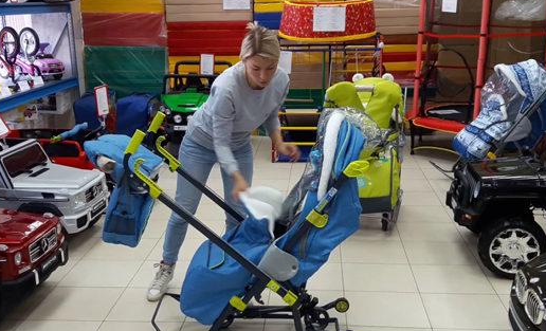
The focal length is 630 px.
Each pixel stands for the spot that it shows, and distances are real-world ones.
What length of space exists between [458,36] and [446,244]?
2.99 m

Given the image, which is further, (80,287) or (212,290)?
(80,287)

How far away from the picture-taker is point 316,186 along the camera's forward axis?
10.2 feet

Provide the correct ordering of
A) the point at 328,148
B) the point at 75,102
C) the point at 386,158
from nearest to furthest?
the point at 328,148
the point at 386,158
the point at 75,102

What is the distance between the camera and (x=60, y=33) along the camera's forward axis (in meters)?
7.75

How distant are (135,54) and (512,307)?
6.05 metres

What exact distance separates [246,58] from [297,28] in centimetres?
349

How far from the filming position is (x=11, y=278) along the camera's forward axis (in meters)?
3.56

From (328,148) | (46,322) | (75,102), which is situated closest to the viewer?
(328,148)

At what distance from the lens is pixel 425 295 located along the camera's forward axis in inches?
158

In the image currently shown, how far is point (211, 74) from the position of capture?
25.0ft

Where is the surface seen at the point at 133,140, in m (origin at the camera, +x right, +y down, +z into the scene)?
(-0.67, -0.12, 3.03)

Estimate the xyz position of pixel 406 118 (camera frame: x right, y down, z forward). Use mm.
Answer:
(1598, -555, 7490)

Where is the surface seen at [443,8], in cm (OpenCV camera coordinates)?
(195, -179, 720)

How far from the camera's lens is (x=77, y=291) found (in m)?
4.13

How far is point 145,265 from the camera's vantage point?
4506mm

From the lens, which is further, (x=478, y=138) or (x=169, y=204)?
(x=478, y=138)

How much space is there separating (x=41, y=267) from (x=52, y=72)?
4.05 m

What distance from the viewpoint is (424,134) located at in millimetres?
8202

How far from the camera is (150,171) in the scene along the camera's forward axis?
326 centimetres

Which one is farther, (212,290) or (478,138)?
(478,138)

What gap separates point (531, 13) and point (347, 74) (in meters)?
2.16

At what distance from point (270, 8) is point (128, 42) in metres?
1.86
